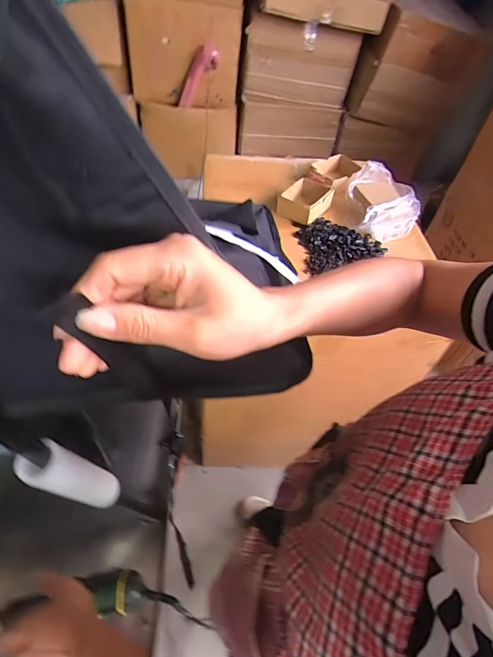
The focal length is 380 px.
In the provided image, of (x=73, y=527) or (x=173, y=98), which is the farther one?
(x=173, y=98)

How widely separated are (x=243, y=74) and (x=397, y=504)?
2.79 metres

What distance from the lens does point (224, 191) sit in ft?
3.82

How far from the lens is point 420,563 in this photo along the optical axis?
20.7cm

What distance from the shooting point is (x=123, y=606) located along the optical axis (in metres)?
0.52

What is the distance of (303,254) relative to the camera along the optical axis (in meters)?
0.93

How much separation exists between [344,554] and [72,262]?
0.26 metres

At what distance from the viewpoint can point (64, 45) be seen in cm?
14.8

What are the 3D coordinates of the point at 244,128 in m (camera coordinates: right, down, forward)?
(-0.016, -1.386, 2.600)

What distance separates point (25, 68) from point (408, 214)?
3.260 ft

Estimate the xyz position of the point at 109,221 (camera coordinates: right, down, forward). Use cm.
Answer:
(-7.8, -6.1, 21.3)

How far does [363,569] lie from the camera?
0.769 ft

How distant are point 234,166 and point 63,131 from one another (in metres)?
1.08

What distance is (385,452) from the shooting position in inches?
11.58

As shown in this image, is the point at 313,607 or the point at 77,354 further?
the point at 313,607

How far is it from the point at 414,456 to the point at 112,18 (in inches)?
104.71

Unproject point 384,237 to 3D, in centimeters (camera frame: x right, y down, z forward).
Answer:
(36.5, -24.0, 99.3)

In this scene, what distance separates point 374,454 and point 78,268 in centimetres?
26.0

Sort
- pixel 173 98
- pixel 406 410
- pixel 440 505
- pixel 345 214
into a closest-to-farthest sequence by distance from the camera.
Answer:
1. pixel 440 505
2. pixel 406 410
3. pixel 345 214
4. pixel 173 98

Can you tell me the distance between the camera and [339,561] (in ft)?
0.82

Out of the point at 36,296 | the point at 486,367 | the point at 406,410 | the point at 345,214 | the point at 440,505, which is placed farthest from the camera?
the point at 345,214

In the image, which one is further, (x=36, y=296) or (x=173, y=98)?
(x=173, y=98)

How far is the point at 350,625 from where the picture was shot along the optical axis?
224 millimetres
